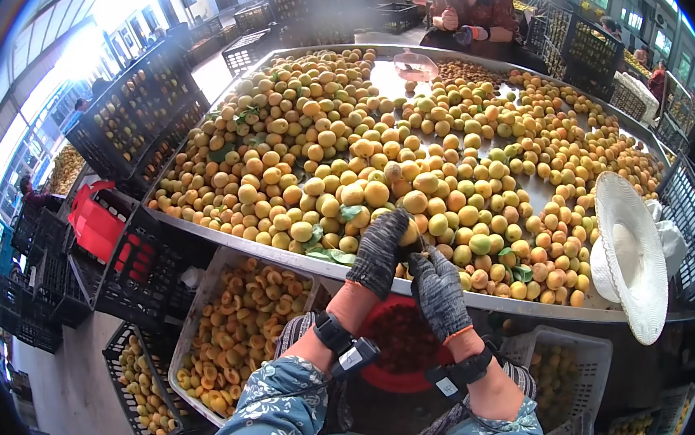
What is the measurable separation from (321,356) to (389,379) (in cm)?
43.8

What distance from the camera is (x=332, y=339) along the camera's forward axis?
11.92 inches

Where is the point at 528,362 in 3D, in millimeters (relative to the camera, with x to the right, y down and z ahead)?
(436, 350, 422)

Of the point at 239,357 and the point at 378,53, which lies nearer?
the point at 239,357

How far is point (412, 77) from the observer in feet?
2.747

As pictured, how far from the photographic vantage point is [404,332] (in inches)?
27.83

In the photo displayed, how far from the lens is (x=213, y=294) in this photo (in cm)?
69.3

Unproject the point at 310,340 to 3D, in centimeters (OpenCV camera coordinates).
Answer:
(-5.0, 16.4, 30.7)

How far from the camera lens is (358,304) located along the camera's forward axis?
31.6 cm

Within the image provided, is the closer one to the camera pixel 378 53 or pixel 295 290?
pixel 295 290

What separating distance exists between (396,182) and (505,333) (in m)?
0.672

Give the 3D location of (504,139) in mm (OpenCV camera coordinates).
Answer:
(477, -242, 643)

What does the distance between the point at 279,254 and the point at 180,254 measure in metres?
0.578

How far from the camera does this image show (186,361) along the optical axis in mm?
577

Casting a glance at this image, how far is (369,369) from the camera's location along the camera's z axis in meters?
0.613

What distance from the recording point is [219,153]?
67.0cm

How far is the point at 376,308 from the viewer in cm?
77.7

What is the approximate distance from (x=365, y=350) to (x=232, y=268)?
24.21 inches

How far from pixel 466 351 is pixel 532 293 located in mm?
247

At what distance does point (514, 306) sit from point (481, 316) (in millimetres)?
466
